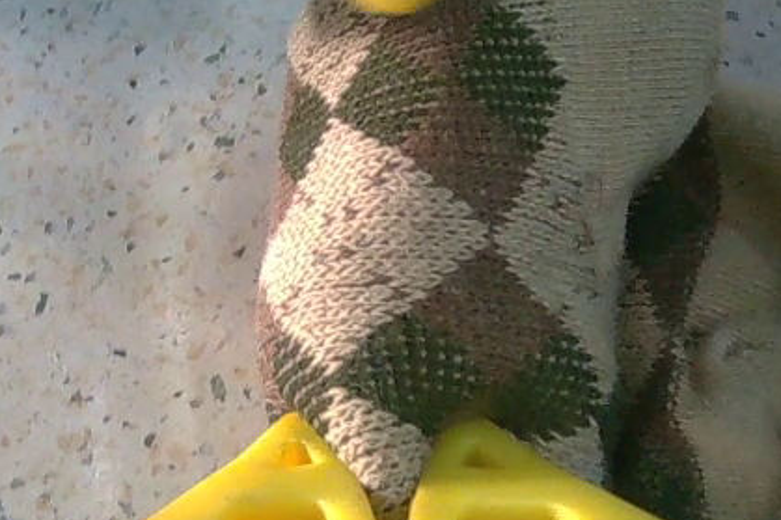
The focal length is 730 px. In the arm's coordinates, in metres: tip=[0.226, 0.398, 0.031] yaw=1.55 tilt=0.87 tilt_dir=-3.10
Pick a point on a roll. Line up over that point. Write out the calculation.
Roll: at (424, 228)
Where the gripper would land: (411, 477)
Gap right in the picture ≈ 0.005 m
Gap up in the picture ≈ 0.024 m
Picture right, in the arm's axes = (cos(yaw), sin(yaw)) = (cos(1.55), sin(1.55)) = (0.021, 1.000)
Picture up, in the arm's axes = (-sin(yaw), cos(yaw)) = (-1.000, 0.021)
Move = gap right × picture right + gap up × picture up = 0.005 × (0.021, 1.000) + 0.024 × (-1.000, 0.021) = (-0.024, 0.006) m
Goal = tip + move = (0.226, 0.398) + (-0.024, 0.006) = (0.202, 0.404) m
Length of the move = √((-0.024)² + 0.006²) = 0.025 m
Lined up already (within 0.02 m)? 0.025 ≥ 0.02, so no
